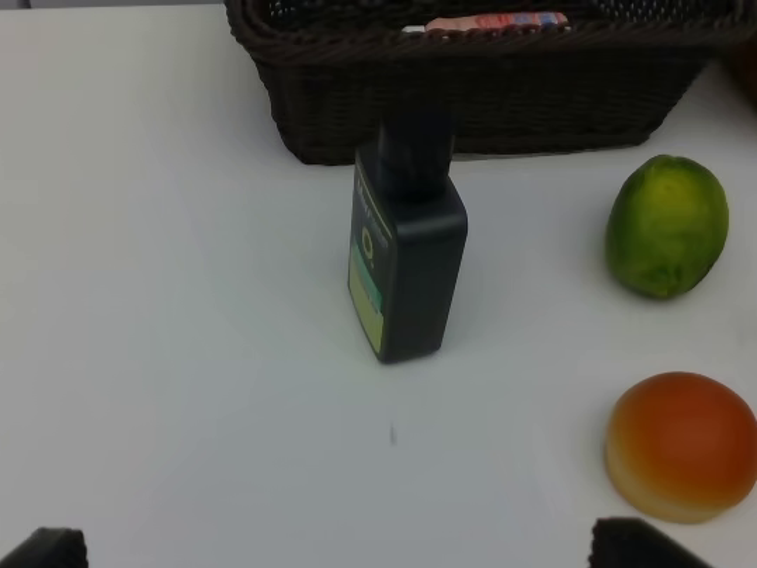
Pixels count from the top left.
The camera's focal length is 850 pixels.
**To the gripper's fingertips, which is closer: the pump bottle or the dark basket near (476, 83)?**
The pump bottle

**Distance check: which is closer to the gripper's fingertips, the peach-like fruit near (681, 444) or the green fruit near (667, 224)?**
The peach-like fruit

